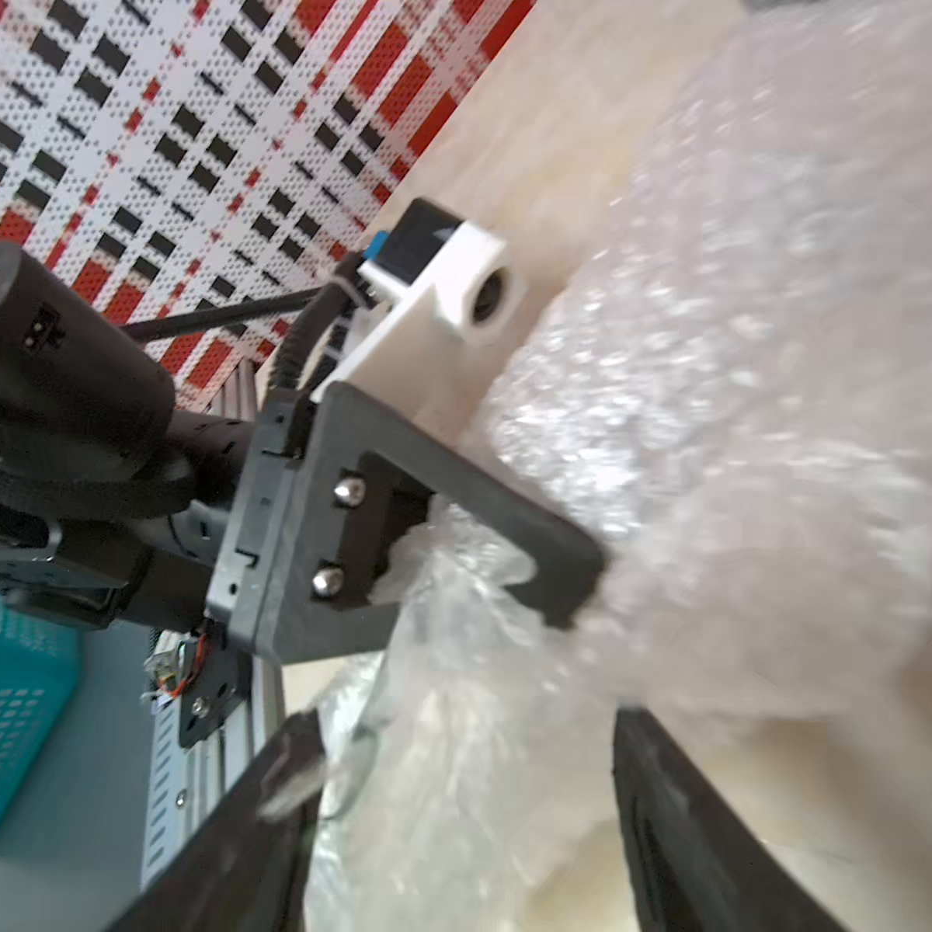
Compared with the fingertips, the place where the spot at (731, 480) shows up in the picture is higher.
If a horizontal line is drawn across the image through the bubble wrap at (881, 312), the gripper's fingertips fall below it.
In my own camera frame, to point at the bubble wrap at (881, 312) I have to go up.
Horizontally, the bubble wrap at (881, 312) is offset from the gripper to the right.
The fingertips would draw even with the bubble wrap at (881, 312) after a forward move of 34 millimeters.
